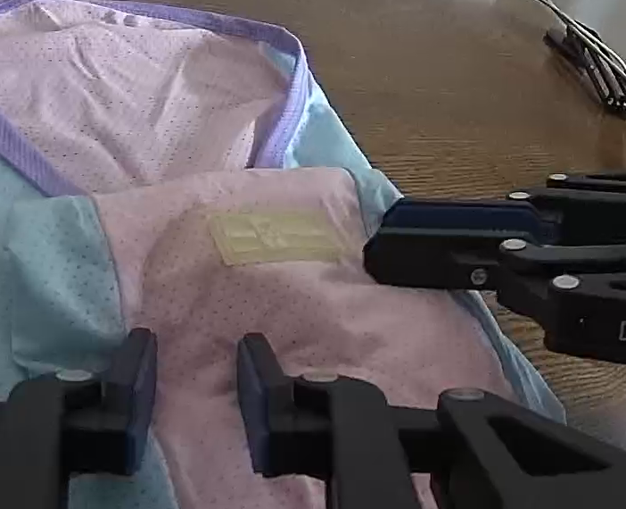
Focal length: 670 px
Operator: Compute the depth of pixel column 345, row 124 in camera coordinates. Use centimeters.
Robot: 31.3
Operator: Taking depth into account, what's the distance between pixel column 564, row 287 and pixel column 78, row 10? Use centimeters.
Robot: 23.5
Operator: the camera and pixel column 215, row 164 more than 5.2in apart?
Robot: yes
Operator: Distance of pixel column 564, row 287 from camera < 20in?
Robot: yes
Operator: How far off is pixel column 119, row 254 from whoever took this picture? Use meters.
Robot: 0.178
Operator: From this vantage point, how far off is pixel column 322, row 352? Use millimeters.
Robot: 180
